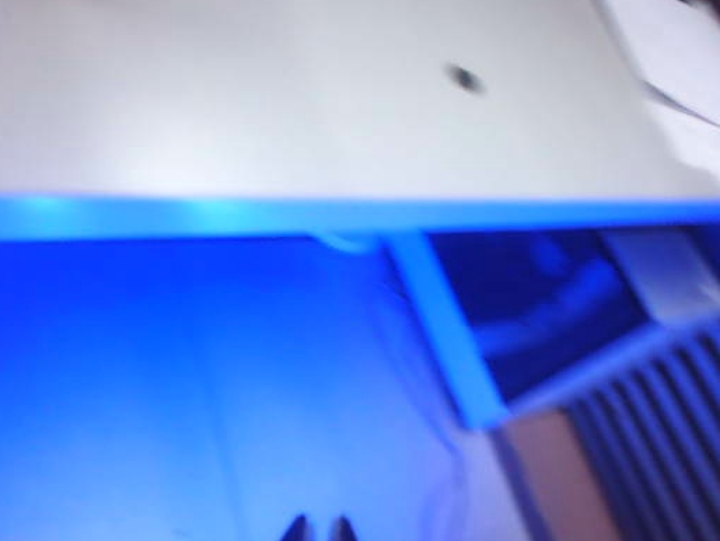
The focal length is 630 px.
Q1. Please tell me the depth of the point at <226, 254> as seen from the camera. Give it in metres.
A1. It's about 1.125 m away.

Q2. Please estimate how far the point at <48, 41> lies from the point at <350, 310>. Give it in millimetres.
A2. It comes to 980 mm.

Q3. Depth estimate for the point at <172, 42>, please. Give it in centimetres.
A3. Depth: 26.3 cm.

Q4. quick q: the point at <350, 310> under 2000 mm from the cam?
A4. yes

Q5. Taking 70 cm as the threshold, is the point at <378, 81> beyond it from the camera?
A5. no

